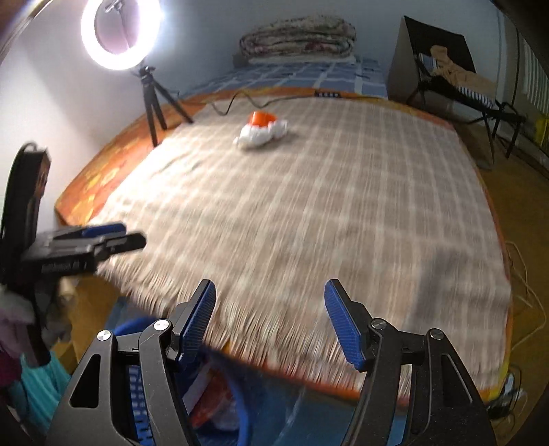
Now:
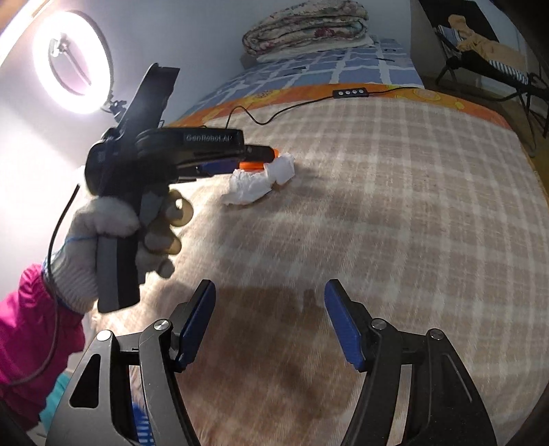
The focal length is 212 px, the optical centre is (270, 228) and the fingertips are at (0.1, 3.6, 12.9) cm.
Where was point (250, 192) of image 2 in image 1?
[257, 138]
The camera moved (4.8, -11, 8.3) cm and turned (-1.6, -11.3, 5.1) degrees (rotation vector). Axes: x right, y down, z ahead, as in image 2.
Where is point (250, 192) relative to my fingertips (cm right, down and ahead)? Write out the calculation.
In image 1: (257, 138)
Lens distortion: too large to triangulate
Depth by eye ≈ 21.6 cm
Right of the camera = (x - centre x) · depth / focal length = (250 - 270) · 21.6 / 212 = -2.0 cm
Down from the camera = (y - centre y) · depth / focal length = (192 - 228) · 21.6 / 212 = -3.7 cm
From the fingertips = (right, down, depth) - fingertips = (-2.0, -3.7, 21.6) - (0.1, 3.6, 12.9) = (-2.1, -7.3, 8.7) cm
If I closed now, would that point be between the fingertips? no
